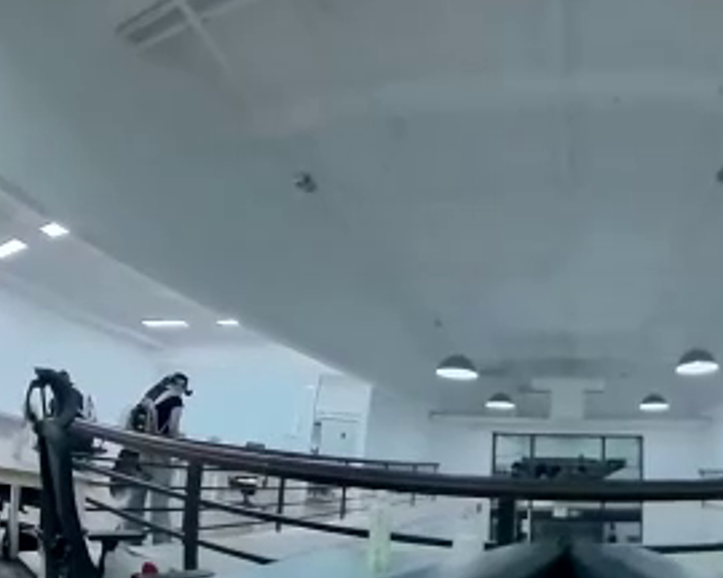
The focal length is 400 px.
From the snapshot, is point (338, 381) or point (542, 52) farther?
point (338, 381)

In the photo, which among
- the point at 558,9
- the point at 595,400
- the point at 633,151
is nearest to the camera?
the point at 558,9

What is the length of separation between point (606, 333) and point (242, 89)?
18.719ft

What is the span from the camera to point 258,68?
10.490 feet

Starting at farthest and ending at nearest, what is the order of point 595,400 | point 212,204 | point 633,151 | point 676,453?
point 595,400
point 676,453
point 212,204
point 633,151

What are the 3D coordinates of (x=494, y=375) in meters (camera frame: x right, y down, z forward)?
(2.457, 1.677, 7.429)

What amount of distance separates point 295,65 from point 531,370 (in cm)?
619.9

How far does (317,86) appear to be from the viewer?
10.638ft

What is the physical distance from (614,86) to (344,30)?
6.226 ft

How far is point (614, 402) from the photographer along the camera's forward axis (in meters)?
5.959

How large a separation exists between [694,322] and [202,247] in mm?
6156

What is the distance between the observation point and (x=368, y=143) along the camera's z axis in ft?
12.031

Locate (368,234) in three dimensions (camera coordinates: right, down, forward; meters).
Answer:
(0.065, -0.643, 4.985)

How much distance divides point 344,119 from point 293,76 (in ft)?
1.745

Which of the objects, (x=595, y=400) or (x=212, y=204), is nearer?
(x=212, y=204)

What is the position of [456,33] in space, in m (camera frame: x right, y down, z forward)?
(0.481, -1.694, 2.480)

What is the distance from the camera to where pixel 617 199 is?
325.2 centimetres

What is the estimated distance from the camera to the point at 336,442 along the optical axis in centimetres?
602.9

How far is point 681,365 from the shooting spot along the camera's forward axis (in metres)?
3.502

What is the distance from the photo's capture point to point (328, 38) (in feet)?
9.255

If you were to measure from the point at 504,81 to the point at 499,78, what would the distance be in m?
0.046

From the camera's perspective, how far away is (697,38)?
5.742 ft

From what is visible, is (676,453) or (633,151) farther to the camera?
(676,453)
